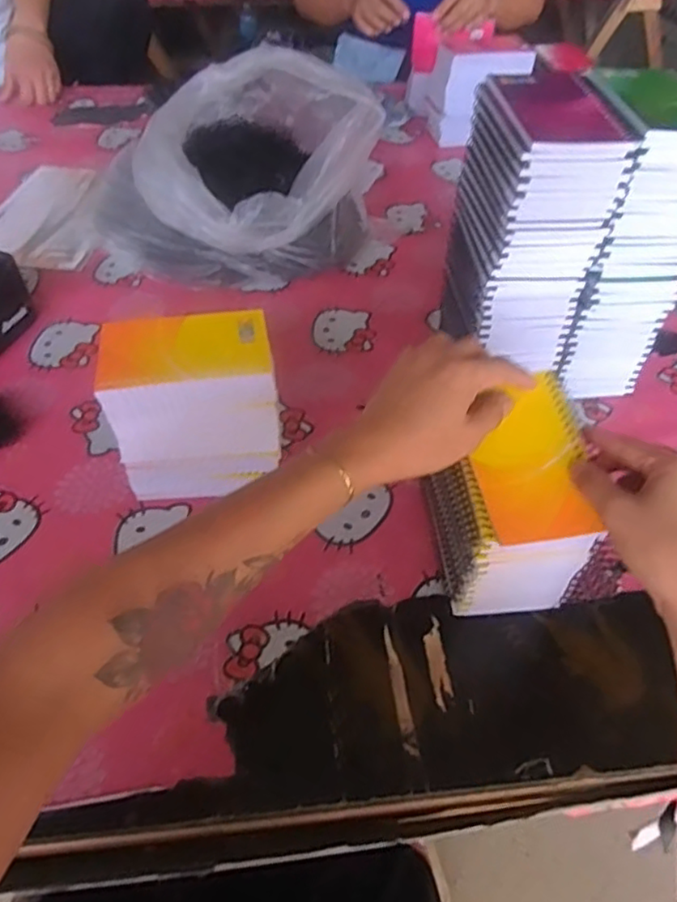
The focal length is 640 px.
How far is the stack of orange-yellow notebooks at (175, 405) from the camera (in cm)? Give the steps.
Edge pixels: (190, 314), (190, 499)
True span ≈ 16.0 cm
Apparent span = 499 - 314 = 185 px
Depth = focal length × true span / apparent span = 640 × 16.0 / 185 = 55.4 cm
